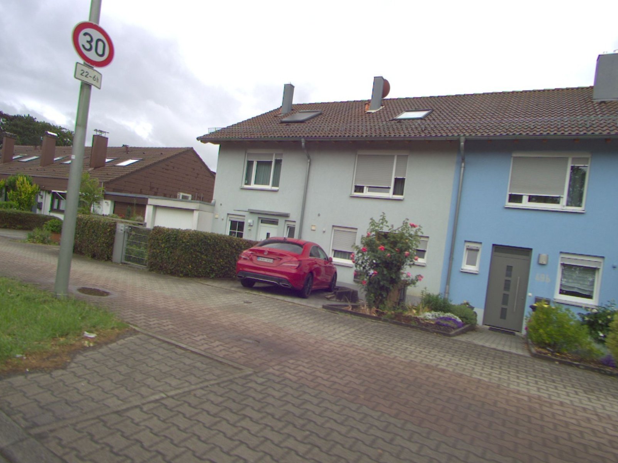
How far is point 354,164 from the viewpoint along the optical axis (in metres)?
13.8

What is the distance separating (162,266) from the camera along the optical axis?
385 inches

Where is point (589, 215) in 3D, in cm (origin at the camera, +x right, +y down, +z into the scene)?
(763, -43, 1021)

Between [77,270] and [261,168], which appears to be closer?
[77,270]

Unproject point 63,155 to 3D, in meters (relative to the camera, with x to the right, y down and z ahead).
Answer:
(-18.73, -5.59, 29.60)

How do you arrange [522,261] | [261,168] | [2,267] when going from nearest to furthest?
[2,267], [522,261], [261,168]

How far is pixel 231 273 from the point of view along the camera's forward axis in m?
10.9

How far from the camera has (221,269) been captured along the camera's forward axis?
416 inches

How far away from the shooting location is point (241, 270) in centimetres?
905

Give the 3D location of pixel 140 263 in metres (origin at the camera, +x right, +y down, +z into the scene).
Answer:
(-4.85, 0.90, 11.03)

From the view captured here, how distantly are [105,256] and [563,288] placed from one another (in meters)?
13.1

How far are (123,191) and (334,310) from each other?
1860 cm

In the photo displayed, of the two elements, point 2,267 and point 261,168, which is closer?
point 2,267

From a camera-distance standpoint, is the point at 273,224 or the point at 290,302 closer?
the point at 290,302

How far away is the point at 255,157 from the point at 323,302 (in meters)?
9.11

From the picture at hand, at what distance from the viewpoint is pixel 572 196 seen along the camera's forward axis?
422 inches

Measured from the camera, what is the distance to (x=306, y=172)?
14748 millimetres

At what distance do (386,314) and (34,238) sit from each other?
42.7 ft

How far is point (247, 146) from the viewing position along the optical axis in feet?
53.5

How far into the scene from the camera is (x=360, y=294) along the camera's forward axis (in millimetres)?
13296

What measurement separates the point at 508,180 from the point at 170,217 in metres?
13.7

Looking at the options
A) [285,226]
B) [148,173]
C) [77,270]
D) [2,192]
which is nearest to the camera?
[77,270]

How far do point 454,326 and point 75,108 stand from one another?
7.84m
